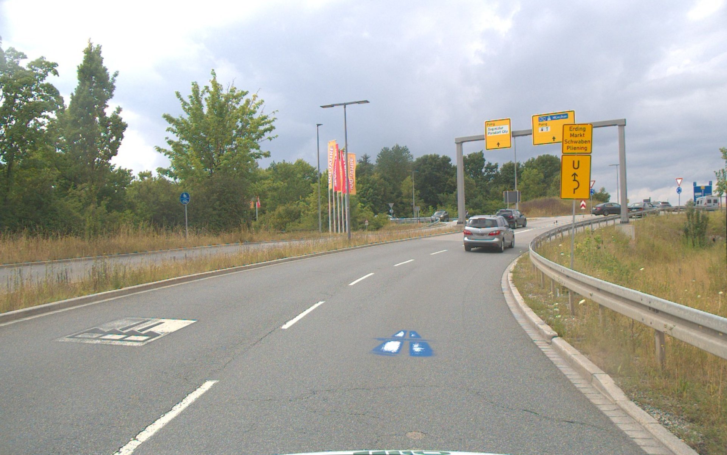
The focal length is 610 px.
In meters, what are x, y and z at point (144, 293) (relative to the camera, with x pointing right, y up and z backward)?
(-4.46, -1.31, -12.13)

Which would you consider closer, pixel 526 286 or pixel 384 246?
pixel 526 286

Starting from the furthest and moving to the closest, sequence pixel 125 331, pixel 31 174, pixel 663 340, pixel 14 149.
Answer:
pixel 31 174 → pixel 14 149 → pixel 125 331 → pixel 663 340

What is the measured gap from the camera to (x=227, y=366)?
21.5 feet

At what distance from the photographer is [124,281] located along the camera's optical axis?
505 inches

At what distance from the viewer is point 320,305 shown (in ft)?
37.3

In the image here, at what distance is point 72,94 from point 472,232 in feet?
56.4

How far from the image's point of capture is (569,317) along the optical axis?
9655 millimetres

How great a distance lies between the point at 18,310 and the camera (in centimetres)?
939

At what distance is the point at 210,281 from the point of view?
14.7m

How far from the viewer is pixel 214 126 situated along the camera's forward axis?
126ft

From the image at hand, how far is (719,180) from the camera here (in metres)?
19.4

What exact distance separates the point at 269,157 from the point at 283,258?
78.5ft

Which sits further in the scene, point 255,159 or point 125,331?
point 255,159

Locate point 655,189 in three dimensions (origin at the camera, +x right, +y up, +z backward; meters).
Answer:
(5.74, 0.65, -12.28)

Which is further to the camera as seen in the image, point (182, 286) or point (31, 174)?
point (31, 174)

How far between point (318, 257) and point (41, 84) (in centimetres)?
1340

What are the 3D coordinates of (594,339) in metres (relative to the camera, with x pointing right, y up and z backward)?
(2.79, -1.37, -7.59)

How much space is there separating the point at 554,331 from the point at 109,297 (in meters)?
7.89

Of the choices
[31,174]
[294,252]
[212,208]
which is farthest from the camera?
[212,208]

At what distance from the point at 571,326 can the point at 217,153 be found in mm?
33485

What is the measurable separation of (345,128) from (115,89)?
10922 millimetres

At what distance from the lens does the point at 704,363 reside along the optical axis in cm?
621
